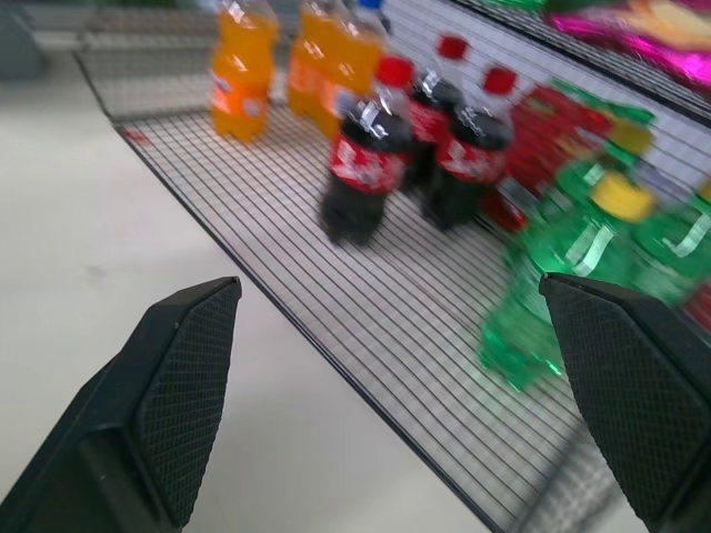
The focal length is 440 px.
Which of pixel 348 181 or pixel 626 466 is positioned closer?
pixel 626 466

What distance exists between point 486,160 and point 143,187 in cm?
30.8

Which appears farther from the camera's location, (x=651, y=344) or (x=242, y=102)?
(x=242, y=102)

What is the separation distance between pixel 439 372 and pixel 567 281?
9.64 inches

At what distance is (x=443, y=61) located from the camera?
41.8cm

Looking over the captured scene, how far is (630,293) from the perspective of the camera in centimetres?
7.8

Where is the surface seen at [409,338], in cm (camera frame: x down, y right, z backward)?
(5.6, 4.7, -34.1)

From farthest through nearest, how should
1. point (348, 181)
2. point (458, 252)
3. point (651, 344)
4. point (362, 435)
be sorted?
point (458, 252) > point (348, 181) > point (362, 435) > point (651, 344)

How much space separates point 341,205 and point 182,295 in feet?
0.94

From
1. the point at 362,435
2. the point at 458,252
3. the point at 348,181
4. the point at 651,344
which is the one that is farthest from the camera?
the point at 458,252

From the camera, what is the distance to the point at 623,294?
0.252 feet

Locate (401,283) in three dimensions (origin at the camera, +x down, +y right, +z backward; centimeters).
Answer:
(1.6, 4.7, -38.9)

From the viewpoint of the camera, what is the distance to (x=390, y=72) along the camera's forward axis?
328 millimetres

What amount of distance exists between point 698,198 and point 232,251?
35.4 cm

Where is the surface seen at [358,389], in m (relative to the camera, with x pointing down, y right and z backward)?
(0.082, 0.006, -0.290)

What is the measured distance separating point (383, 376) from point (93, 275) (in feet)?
0.70

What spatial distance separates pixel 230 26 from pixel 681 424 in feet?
1.47

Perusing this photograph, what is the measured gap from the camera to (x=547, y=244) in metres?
0.27

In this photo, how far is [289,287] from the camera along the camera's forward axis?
345 millimetres

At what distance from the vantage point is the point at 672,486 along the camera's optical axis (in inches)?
2.45

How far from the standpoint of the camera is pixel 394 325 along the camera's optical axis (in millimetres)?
348

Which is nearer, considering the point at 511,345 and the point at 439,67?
the point at 511,345

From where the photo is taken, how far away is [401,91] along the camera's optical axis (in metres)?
0.34
